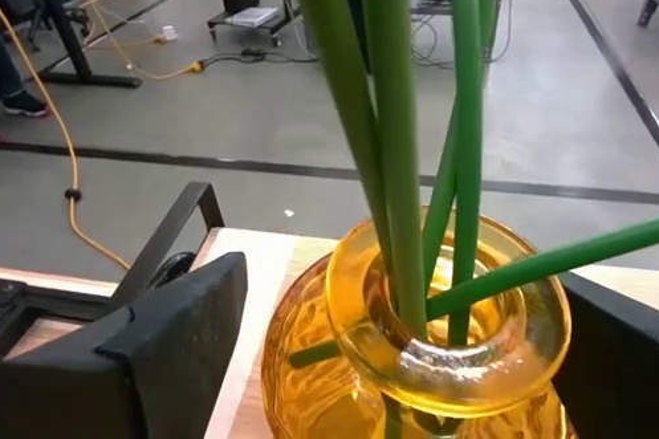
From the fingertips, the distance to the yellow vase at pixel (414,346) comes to 28mm.
